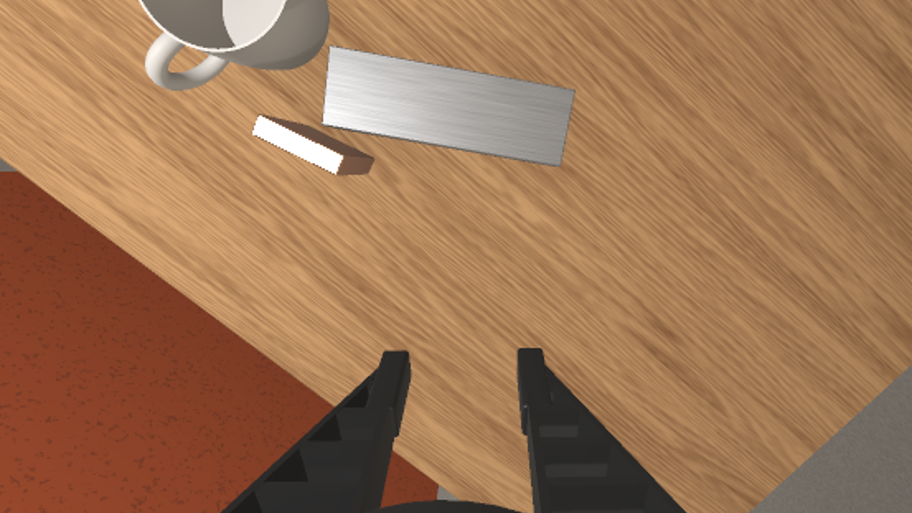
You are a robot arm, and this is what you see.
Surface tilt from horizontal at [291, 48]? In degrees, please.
87

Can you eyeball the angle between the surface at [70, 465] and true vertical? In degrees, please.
0

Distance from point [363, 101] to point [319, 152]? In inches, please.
2.1

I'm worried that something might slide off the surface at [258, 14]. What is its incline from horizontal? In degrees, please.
0

